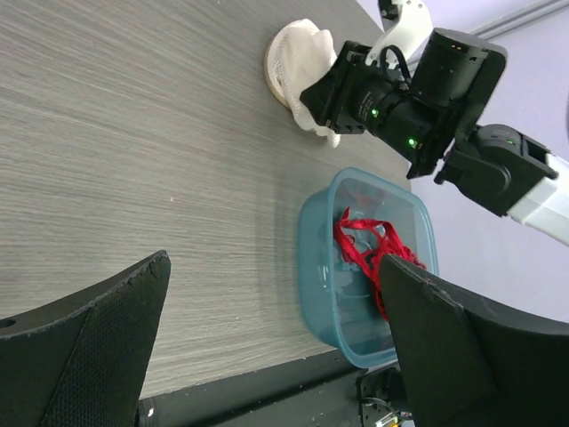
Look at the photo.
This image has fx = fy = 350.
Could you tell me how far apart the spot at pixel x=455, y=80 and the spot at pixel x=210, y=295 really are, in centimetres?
30.1 cm
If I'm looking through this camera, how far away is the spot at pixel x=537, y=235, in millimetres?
Maybe 729 mm.
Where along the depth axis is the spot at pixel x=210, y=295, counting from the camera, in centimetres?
It's 35.1 cm away.
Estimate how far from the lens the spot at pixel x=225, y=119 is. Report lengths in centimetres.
I'd estimate 40.1 cm.
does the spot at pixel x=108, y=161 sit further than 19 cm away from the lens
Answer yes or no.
Yes.
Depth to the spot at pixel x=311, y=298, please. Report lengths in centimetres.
Somewhere near 43.4 cm.
